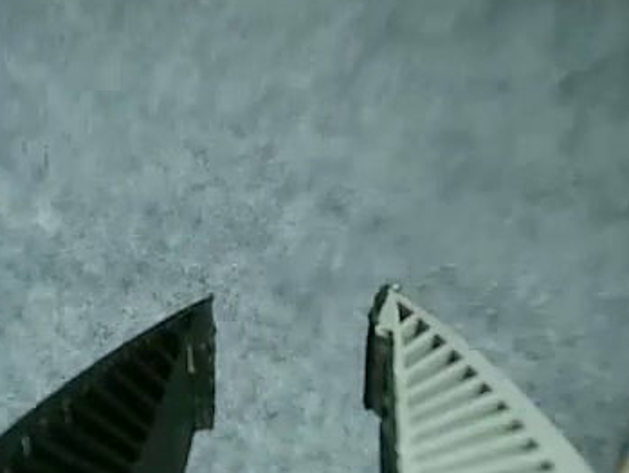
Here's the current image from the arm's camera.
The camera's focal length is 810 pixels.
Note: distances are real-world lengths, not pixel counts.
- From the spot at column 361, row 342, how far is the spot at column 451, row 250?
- 3.2 centimeters
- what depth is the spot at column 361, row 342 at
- 20.4 centimeters
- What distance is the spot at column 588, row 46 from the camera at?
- 21.5 centimeters
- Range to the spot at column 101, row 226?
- 19.0 centimeters
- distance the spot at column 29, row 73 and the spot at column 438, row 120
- 10.0 centimeters
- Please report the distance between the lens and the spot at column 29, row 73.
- 18.5 centimeters
